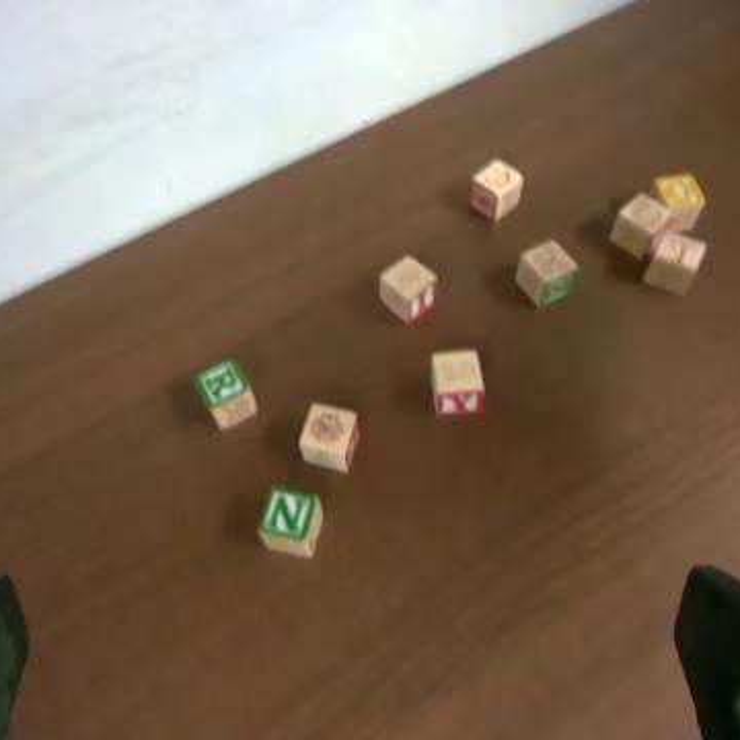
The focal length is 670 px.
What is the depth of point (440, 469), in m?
0.439
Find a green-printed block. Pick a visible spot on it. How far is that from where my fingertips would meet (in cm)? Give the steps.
Where the fingertips would meet: pixel (348, 606), depth ≈ 9.5 cm
Green-printed block: pixel (292, 506), depth ≈ 40.1 cm
Ahead = object depth - fingertip depth = 40.1 - 9.5 = 30.6 cm
Right of the fingertips ≈ -3.7 cm
Down from the fingertips ≈ 4.8 cm
Distance = √(ahead² + right² + down²) = √(30.6² + (-3.7)² + 4.8²) = 31.2 cm
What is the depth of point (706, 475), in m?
0.424
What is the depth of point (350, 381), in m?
0.480
